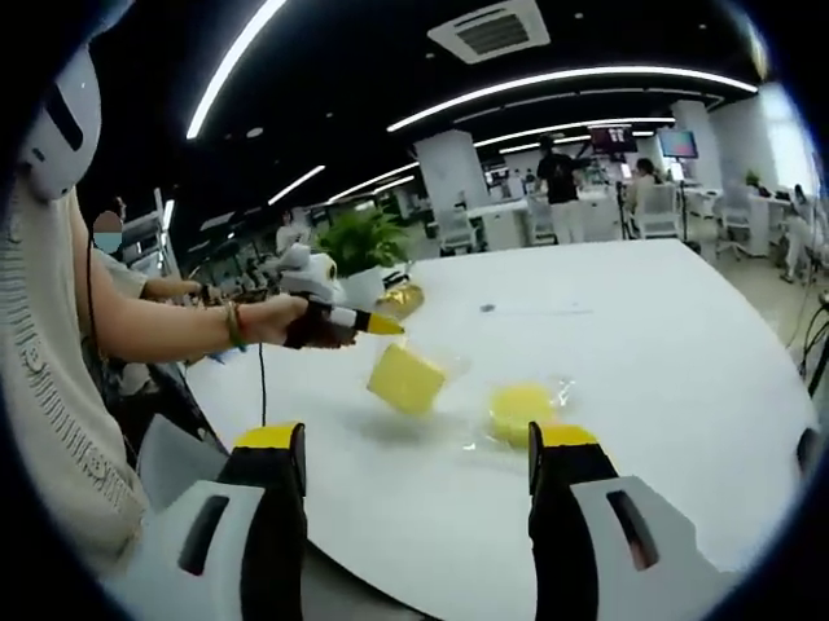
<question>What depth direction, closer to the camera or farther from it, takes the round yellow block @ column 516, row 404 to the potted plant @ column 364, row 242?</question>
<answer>farther</answer>
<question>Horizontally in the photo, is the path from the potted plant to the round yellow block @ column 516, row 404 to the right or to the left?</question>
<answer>right</answer>
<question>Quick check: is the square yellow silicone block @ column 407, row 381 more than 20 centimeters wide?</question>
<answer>nope</answer>
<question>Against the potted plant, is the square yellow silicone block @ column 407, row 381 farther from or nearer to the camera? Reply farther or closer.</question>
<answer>closer</answer>
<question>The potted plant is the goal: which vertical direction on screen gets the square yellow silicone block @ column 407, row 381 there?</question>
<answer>up</answer>
